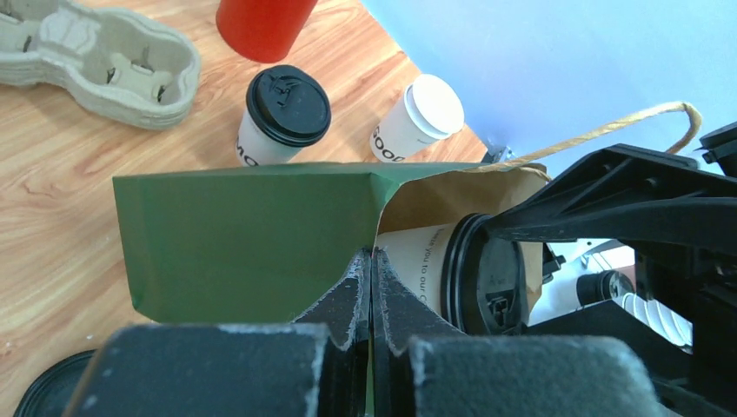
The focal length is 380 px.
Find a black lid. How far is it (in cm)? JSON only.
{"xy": [288, 103], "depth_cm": 37.8}
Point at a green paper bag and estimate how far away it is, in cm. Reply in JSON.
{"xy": [244, 236], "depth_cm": 19.7}
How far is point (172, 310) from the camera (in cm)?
27.8
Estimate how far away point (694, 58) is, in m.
0.55
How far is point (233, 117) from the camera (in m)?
0.47
